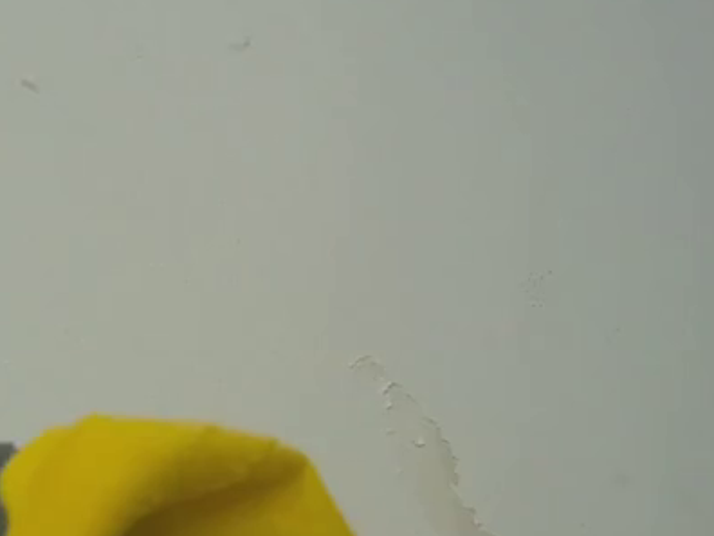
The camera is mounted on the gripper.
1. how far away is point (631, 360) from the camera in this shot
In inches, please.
15.1 in
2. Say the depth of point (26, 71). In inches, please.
13.2 in
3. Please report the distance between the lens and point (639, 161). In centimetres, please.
41.0 cm
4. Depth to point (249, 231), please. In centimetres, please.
34.9 cm
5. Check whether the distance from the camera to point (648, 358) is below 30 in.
yep
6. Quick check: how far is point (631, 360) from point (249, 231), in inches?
6.0 in
